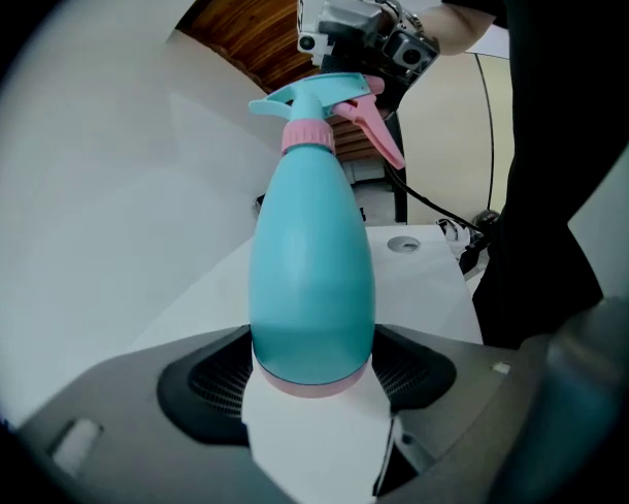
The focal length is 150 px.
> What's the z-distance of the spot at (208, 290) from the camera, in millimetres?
345
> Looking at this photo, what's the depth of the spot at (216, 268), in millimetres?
441
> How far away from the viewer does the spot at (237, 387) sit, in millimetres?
61
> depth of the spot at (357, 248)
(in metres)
0.068
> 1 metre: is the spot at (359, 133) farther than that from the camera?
yes
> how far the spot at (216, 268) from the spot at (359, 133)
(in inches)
115.9
